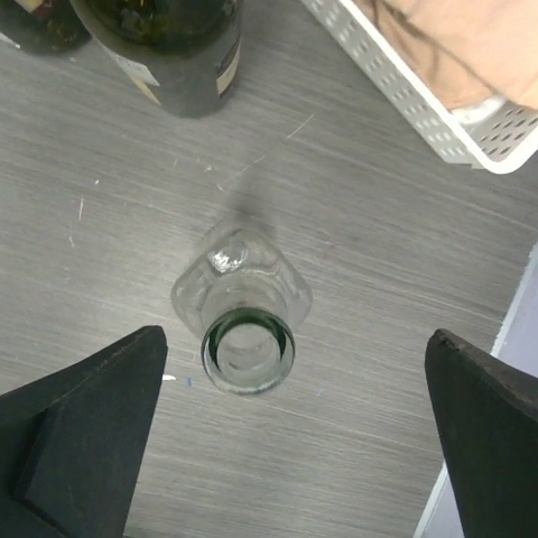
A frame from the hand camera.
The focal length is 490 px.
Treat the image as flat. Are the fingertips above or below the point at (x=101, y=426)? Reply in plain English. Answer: In the image, the fingertips are above the point at (x=101, y=426).
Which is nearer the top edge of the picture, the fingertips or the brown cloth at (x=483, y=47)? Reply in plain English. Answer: The brown cloth at (x=483, y=47) is nearer the top of the picture than the fingertips.
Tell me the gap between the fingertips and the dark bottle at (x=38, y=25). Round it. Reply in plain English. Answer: Something like 28 centimeters.
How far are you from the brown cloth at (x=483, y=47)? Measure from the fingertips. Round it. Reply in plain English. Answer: The brown cloth at (x=483, y=47) is 28 centimeters away.
